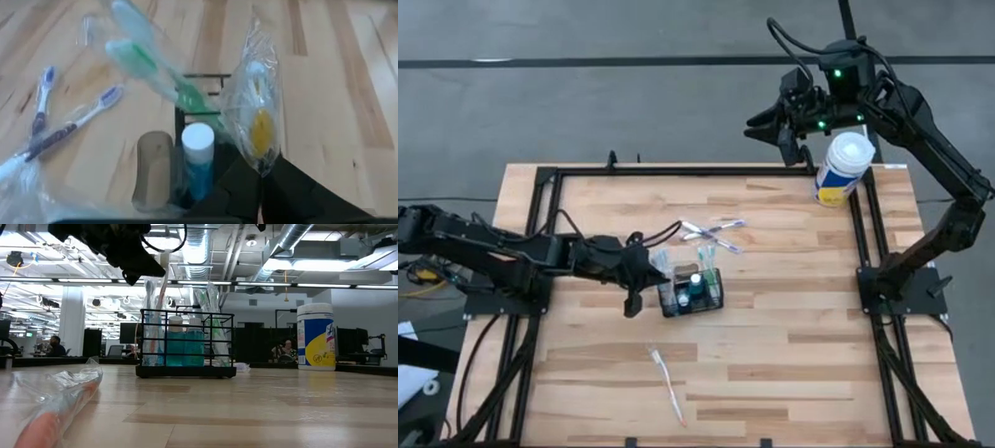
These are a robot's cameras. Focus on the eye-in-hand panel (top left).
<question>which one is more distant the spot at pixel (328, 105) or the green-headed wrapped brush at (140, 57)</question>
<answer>The spot at pixel (328, 105).</answer>
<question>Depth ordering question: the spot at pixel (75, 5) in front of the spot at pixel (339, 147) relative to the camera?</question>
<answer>No.</answer>
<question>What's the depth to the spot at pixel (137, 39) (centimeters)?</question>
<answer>Around 16.6 cm.</answer>
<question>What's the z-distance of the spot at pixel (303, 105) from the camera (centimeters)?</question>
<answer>Around 35.3 cm.</answer>
